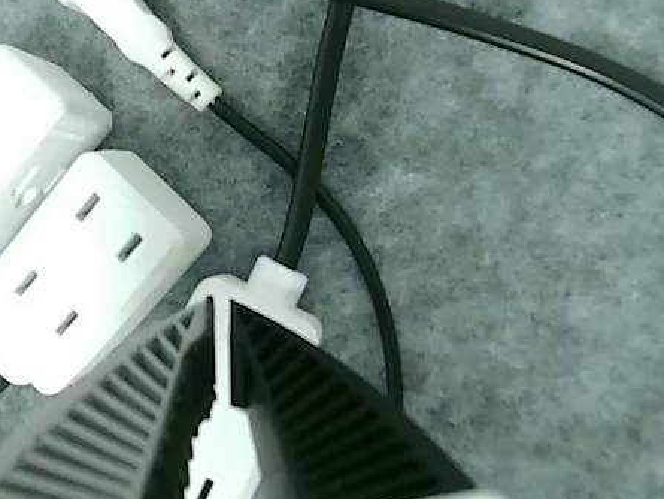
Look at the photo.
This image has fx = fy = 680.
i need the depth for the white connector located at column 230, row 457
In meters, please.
around 0.129 m

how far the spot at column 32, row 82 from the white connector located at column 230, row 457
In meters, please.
around 0.077 m

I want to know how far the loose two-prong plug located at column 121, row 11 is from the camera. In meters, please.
around 0.117 m

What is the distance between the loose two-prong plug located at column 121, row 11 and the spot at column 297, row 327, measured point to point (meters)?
around 0.066 m

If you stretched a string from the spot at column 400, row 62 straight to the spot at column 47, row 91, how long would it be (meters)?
around 0.063 m

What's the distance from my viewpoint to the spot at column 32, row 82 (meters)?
around 0.114 m

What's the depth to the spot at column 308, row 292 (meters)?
around 0.132 m

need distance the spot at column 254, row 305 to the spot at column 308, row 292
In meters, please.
around 0.012 m

